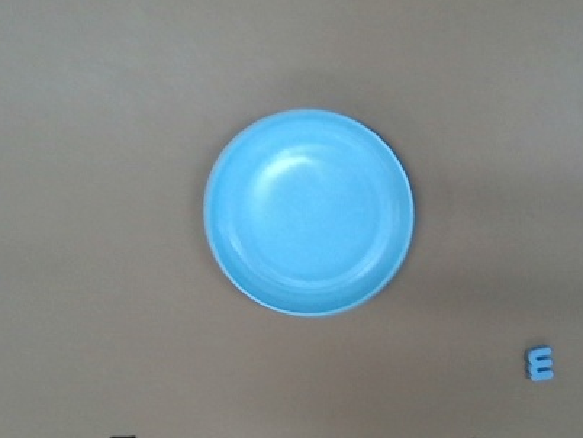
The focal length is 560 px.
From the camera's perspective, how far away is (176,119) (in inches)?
22.08

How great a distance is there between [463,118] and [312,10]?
17.5 centimetres

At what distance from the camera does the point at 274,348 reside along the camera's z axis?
59.3 centimetres

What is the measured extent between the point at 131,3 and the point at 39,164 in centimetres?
17.8

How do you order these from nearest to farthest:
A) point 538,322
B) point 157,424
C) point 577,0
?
1. point 577,0
2. point 538,322
3. point 157,424

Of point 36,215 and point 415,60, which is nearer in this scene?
point 415,60

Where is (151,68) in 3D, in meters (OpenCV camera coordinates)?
(-0.131, -0.141, 0.554)

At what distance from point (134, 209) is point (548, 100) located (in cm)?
42.2

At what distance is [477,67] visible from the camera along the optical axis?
53.5cm

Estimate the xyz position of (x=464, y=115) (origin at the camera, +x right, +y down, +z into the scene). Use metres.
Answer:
(0.169, -0.101, 0.543)

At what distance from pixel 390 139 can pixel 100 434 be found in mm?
446

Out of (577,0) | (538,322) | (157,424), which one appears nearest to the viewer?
(577,0)

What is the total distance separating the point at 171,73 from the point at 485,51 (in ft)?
0.98

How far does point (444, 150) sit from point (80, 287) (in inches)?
15.58

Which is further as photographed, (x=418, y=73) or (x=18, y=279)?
(x=18, y=279)

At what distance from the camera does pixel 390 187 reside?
54.6 centimetres

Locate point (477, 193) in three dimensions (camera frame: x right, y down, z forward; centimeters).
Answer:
(18.7, -2.5, 55.4)

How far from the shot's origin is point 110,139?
0.57 m

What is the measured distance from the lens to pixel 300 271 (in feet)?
1.88

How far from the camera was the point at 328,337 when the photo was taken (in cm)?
58.7

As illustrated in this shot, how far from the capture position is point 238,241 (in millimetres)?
568

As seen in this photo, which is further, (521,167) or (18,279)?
(18,279)

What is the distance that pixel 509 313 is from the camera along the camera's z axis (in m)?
0.57
